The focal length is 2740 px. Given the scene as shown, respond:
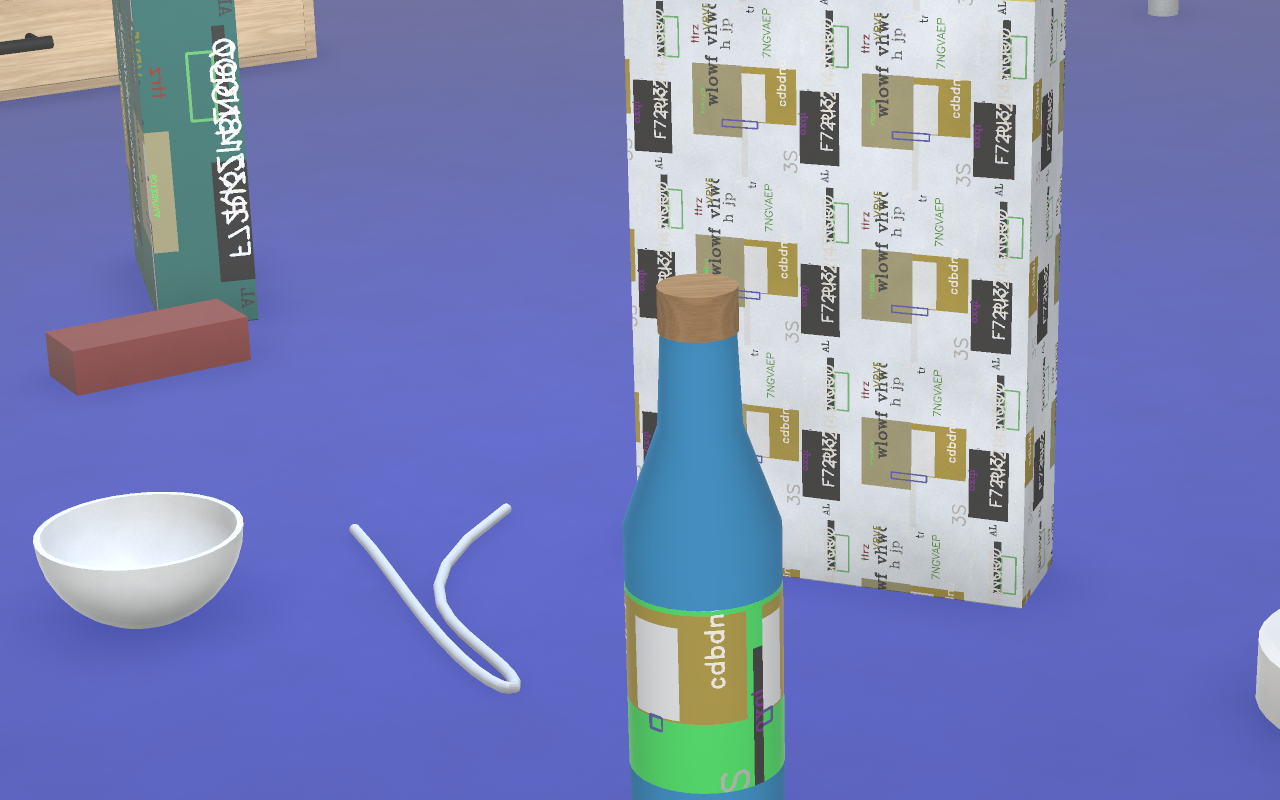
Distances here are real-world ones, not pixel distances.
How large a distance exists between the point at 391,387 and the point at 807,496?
1.243ft

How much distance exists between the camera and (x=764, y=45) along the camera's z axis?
1242 mm

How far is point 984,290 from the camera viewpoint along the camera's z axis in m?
1.24

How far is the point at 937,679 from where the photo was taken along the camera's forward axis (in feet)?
3.98

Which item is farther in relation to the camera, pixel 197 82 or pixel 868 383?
pixel 197 82

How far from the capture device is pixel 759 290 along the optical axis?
50.47 inches

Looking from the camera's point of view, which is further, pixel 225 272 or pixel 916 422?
pixel 225 272

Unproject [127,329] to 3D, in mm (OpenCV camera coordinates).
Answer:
(-306, -42, 1635)

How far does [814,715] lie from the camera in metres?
1.18

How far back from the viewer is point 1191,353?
162.6 centimetres

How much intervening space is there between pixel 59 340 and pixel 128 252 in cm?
28.0

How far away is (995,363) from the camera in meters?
1.25

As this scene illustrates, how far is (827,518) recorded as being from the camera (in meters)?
1.31

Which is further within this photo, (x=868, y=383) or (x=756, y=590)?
(x=868, y=383)

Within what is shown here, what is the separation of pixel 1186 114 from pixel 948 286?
1.00 m

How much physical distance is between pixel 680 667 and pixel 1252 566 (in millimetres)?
416

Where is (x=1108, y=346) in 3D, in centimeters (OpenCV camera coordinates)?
(28.1, -3.2, 164.2)
